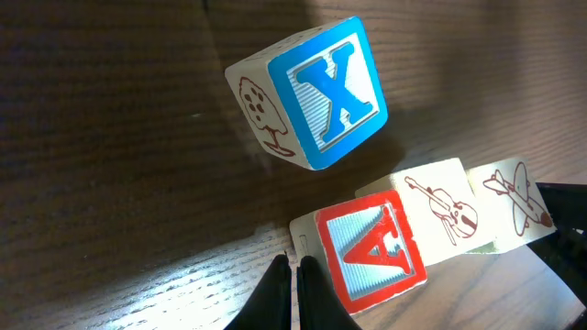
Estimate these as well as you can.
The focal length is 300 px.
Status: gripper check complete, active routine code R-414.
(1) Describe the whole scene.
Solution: Several pale wooden blocks with printed letters and drawings rest on a dark wooden surface. One block has a blue X and another has a red letter on its face, while others show line drawings such as a violin. Dark gripper parts reach in from the bottom and right edges.
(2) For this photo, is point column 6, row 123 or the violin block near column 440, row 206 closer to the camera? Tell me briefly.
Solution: Point column 6, row 123 is in front.
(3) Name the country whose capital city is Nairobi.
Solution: Nairobi is the capital of Kenya.
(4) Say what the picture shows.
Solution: The picture shows wooden toy blocks with letters and drawings on a wooden surface, with parts of a dark gripper at the edges.
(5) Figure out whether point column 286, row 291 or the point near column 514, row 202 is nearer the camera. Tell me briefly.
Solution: Point column 286, row 291 sits closer.
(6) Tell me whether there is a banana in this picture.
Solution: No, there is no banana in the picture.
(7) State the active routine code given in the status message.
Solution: The active routine code is R-414.
